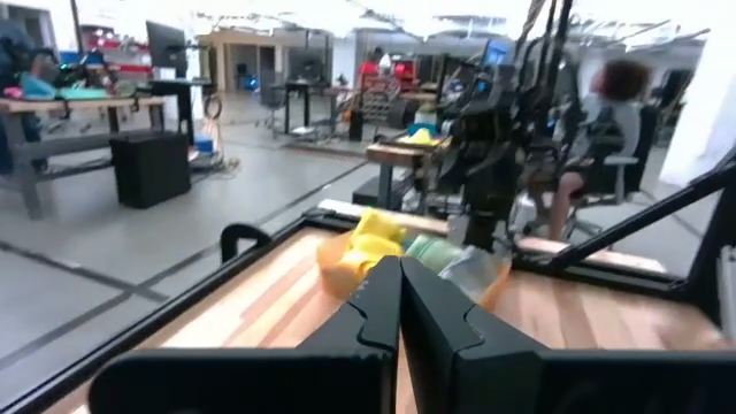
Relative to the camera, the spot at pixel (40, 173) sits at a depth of 10.0 ft.
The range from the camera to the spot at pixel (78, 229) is 9.0 ft.
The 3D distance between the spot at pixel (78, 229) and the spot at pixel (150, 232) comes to 1.7 ft.
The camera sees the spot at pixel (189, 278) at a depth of 7.3 ft.
